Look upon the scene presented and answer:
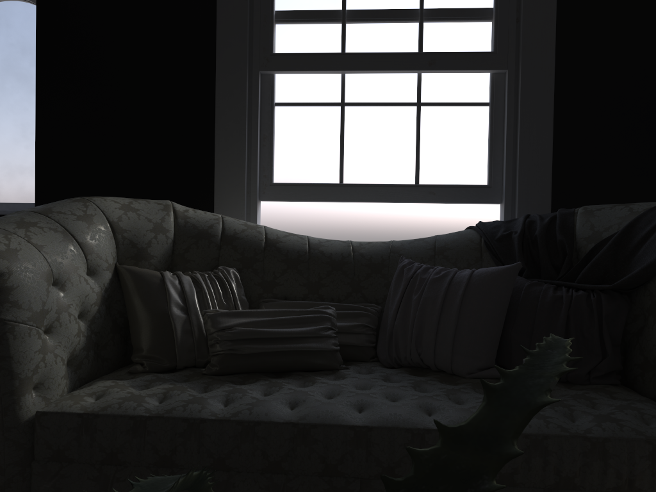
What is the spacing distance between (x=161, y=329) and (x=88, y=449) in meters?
0.56

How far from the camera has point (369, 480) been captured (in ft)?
5.37

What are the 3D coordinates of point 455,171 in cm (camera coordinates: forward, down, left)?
(319, -48, -72)

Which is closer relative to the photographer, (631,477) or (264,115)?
(631,477)

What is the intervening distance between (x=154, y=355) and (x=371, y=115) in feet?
6.02

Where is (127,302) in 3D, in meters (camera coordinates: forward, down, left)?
(2.25, 0.18, 0.79)

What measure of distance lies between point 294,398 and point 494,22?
237 centimetres

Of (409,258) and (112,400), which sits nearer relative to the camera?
(112,400)

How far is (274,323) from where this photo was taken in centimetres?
217

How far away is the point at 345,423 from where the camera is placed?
1.65 meters

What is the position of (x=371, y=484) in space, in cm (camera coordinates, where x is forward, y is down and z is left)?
(163, 65, -13)

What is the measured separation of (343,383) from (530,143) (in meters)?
1.81

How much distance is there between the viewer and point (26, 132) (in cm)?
376

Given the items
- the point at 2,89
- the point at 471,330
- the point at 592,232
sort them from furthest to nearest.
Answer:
1. the point at 2,89
2. the point at 592,232
3. the point at 471,330

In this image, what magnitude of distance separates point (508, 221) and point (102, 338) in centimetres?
183

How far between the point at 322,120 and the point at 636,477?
2.35 m

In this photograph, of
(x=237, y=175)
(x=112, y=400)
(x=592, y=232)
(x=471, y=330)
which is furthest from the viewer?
(x=237, y=175)

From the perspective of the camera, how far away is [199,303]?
2289mm

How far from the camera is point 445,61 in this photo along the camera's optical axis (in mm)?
3100

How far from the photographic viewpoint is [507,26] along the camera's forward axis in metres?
3.07

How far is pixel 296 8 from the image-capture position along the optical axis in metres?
3.18

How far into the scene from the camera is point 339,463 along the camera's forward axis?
1.63 metres

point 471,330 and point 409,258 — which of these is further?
point 409,258
